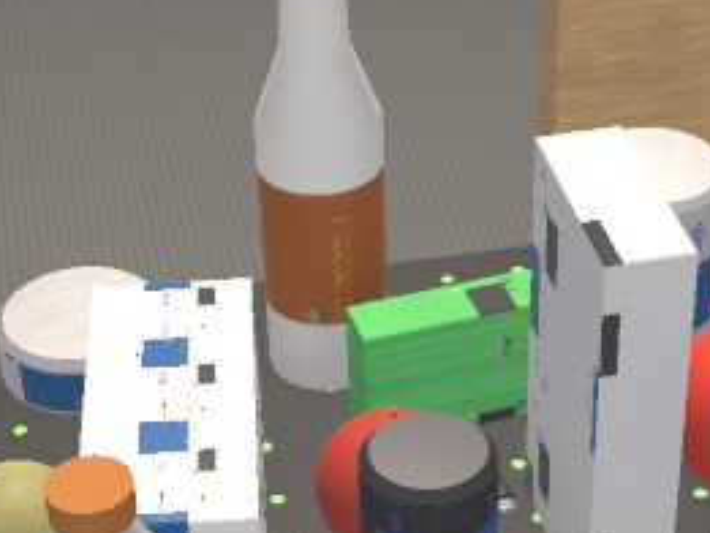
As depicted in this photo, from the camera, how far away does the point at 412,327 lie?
3.059 feet

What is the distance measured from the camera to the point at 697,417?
2.936 feet

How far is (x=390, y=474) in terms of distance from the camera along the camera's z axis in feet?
2.450

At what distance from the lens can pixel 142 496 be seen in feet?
2.627

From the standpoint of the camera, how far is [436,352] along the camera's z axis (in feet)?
3.093

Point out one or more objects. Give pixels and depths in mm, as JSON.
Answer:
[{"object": "box", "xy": [191, 447], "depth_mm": 824}]

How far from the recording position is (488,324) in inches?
37.13

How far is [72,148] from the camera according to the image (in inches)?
112.01
